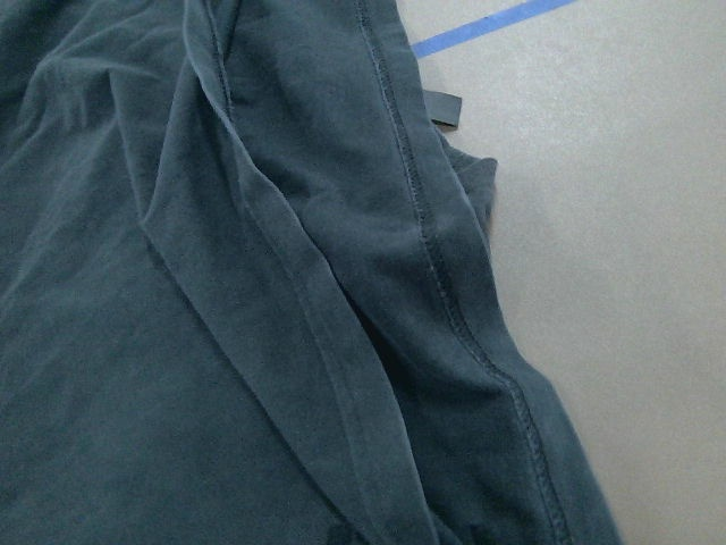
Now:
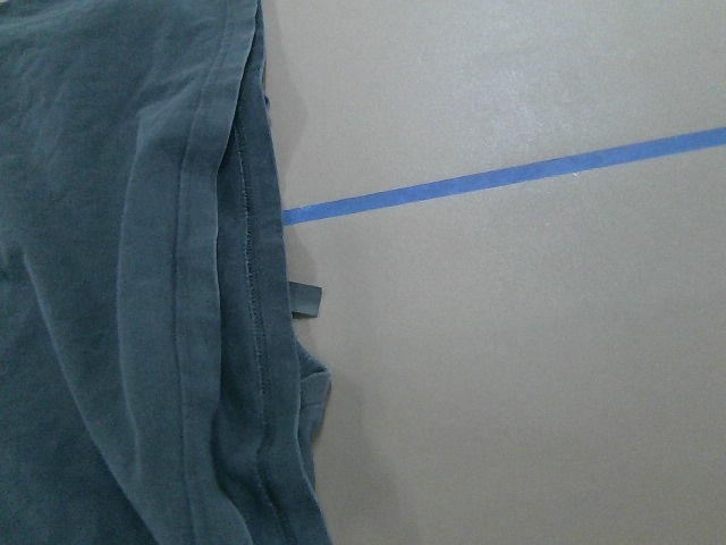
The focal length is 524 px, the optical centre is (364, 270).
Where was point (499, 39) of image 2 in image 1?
out of view
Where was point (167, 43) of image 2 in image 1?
out of view
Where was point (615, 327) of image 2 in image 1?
out of view
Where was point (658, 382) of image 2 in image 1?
out of view
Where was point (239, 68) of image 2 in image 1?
out of view
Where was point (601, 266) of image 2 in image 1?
out of view
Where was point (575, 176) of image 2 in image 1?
out of view
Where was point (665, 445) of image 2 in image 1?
out of view
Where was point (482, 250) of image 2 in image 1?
out of view
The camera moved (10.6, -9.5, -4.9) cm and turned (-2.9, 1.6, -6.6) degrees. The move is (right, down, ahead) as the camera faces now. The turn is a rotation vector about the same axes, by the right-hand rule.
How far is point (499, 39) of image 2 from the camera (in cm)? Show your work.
Same point in image 1: out of view, so can't triangulate
Depth by eye ≈ 31.5 cm
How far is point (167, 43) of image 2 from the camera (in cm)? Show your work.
Same point in image 1: out of view, so can't triangulate
Depth by eye ≈ 36.4 cm
